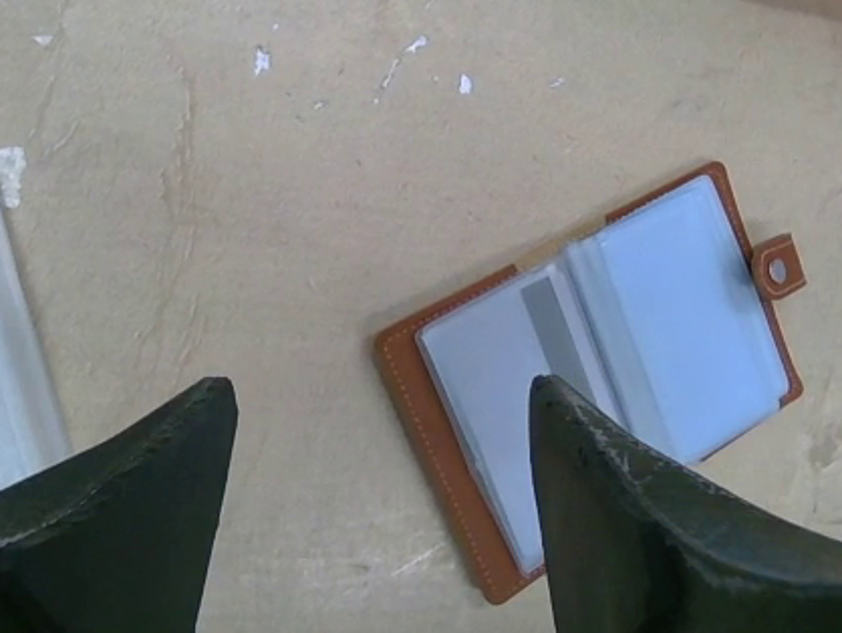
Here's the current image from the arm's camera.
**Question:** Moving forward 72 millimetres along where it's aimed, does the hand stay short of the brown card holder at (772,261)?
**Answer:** Yes

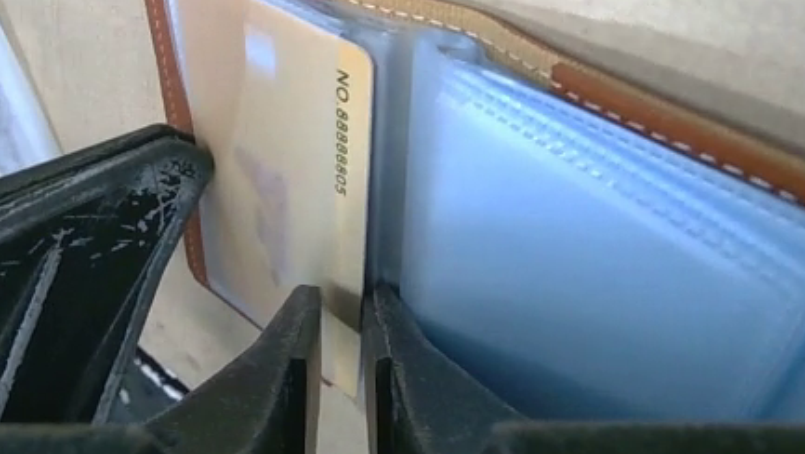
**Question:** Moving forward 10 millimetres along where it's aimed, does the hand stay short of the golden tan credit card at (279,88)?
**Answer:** Yes

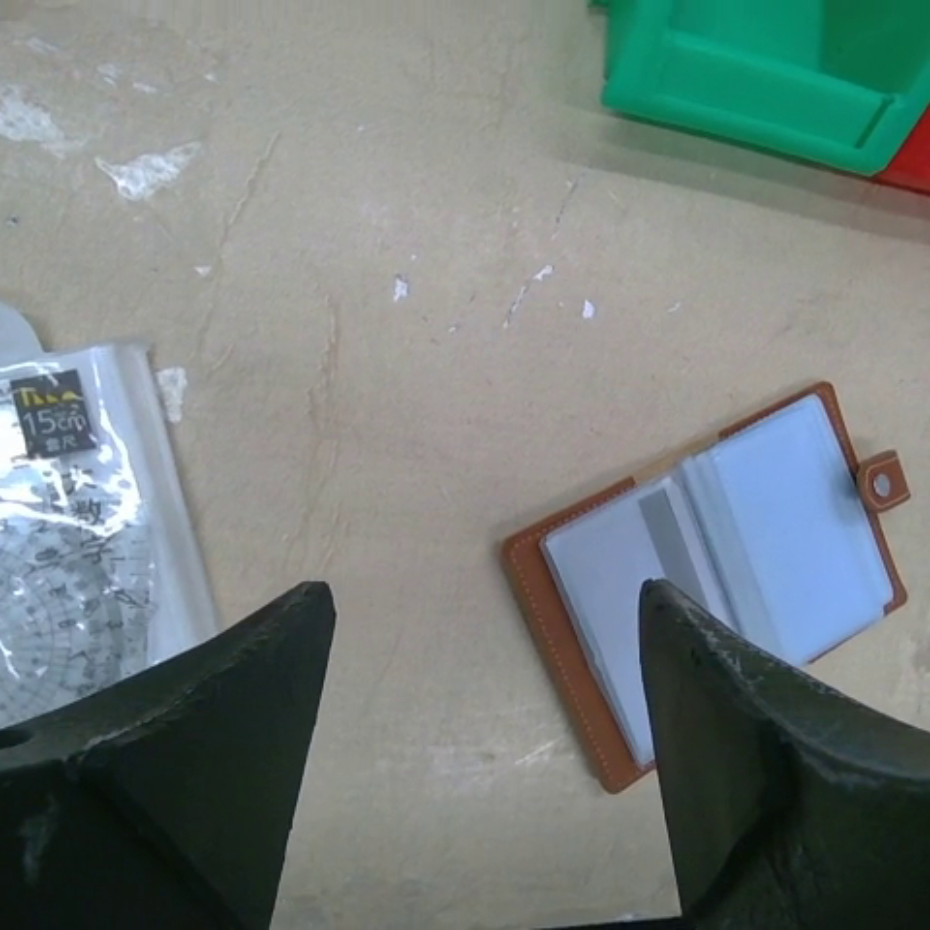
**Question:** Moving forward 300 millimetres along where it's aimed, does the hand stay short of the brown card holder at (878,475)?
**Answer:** No

